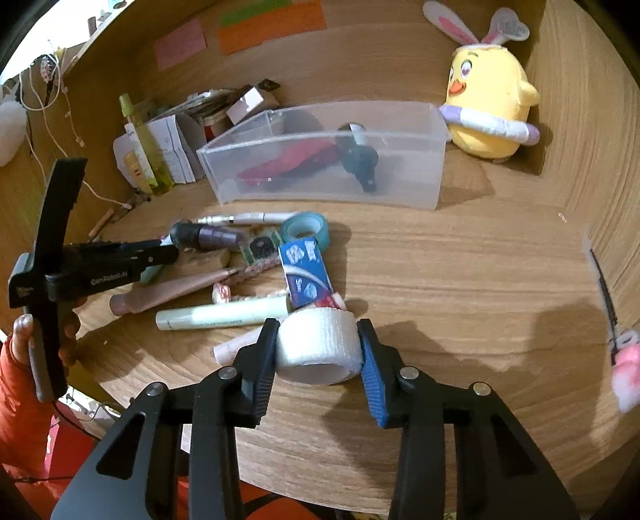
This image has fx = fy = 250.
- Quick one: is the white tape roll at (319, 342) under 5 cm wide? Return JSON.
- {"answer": true}
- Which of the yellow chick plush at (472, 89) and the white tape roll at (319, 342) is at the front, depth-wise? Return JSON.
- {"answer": "white tape roll"}
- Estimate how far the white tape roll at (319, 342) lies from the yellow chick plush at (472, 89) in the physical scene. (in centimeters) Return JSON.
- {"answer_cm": 32.8}
